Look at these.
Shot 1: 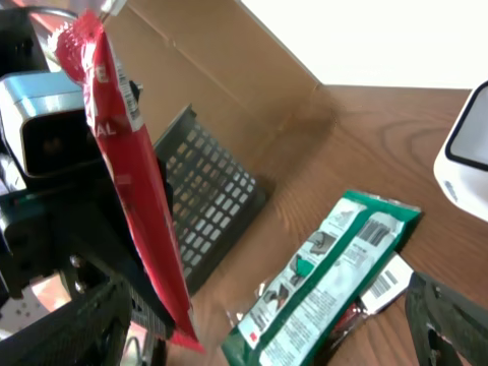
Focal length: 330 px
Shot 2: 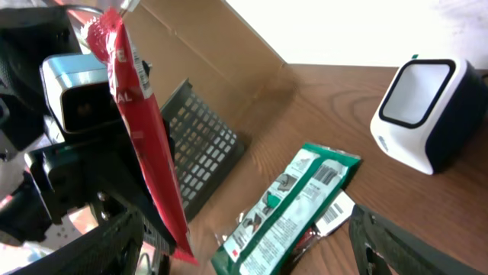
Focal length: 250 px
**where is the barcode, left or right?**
right

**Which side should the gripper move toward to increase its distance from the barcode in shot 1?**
left

